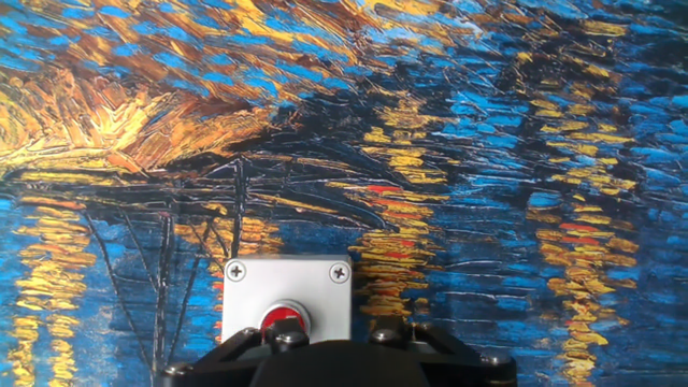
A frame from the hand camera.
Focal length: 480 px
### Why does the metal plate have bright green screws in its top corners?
The screws in its top corners aren't green; they are plain metallic grey.

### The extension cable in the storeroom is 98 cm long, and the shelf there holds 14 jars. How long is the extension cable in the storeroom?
98 cm

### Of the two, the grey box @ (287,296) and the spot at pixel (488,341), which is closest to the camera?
grey box @ (287,296)

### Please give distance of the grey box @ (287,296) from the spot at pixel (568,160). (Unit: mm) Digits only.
214

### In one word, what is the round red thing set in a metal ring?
Button

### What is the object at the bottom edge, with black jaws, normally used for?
It is used for gripping and holding things.

